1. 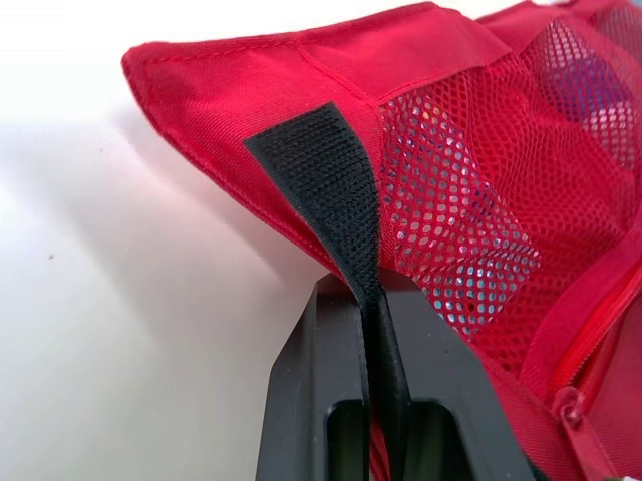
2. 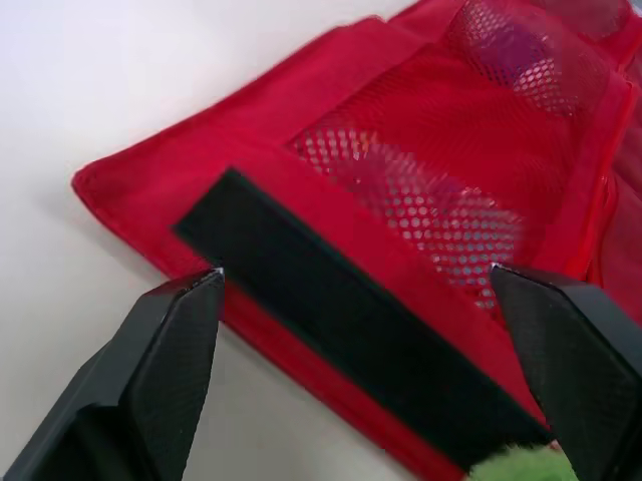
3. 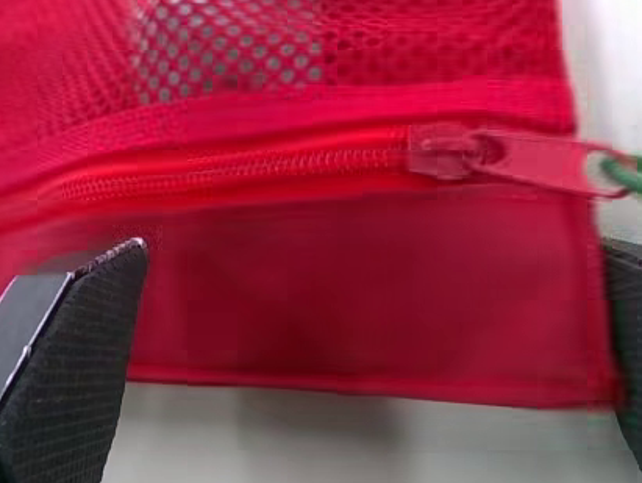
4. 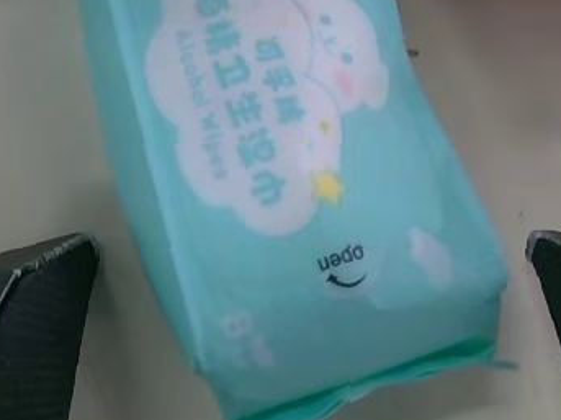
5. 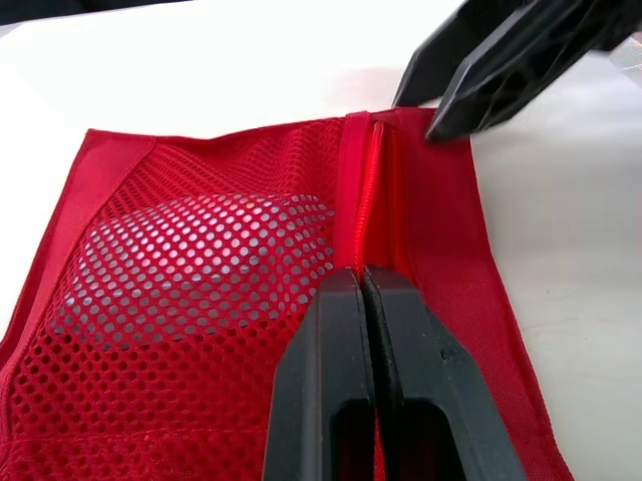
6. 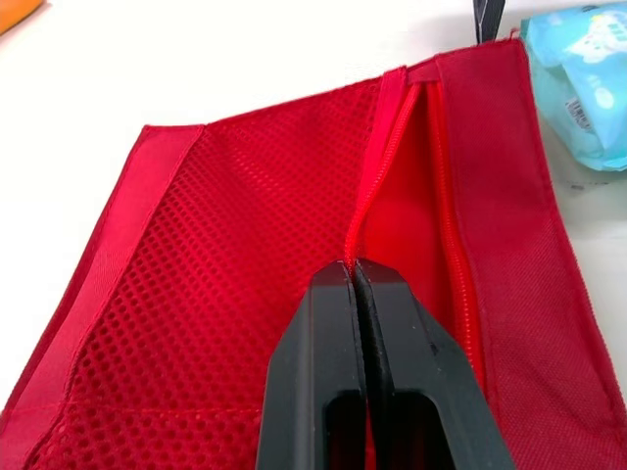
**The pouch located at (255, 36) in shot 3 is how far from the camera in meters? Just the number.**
0.105

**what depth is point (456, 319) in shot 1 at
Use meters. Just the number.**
0.108

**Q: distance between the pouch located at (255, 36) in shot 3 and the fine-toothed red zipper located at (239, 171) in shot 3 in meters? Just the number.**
0.025

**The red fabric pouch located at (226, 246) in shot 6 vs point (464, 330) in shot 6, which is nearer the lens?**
point (464, 330) in shot 6

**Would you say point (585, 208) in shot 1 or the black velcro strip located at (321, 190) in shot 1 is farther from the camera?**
point (585, 208) in shot 1

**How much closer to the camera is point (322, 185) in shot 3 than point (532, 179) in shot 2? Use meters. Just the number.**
0.053

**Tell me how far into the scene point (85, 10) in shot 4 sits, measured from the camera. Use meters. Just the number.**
0.102

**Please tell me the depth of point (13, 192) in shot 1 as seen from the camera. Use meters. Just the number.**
0.100

